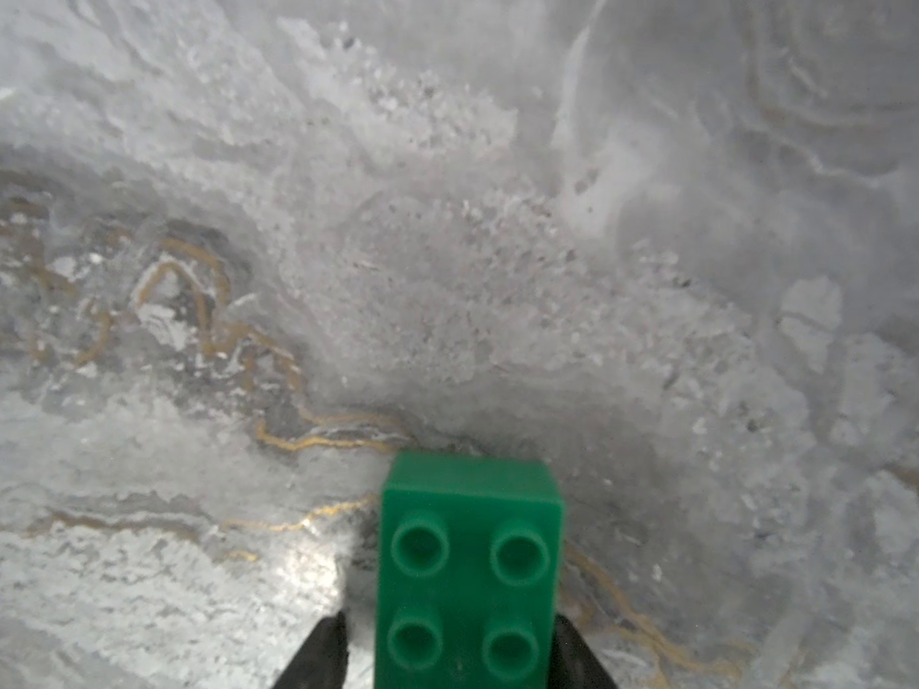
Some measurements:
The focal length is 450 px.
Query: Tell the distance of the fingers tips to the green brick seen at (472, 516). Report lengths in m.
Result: Approximately 0.036m.
